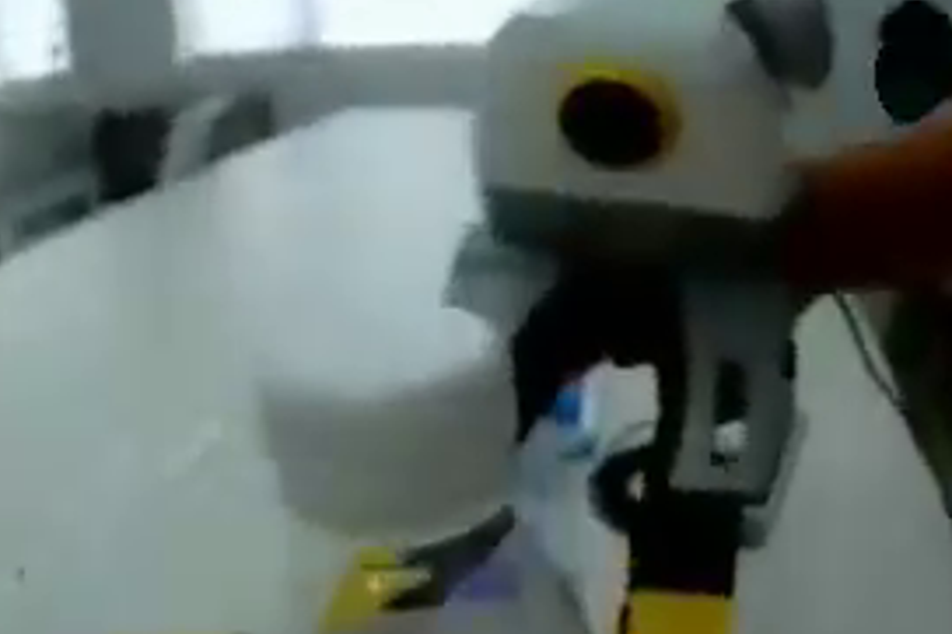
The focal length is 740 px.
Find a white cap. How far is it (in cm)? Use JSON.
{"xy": [393, 418], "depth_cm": 8.0}
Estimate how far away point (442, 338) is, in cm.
8.7
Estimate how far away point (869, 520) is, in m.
0.436
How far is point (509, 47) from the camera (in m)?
0.154
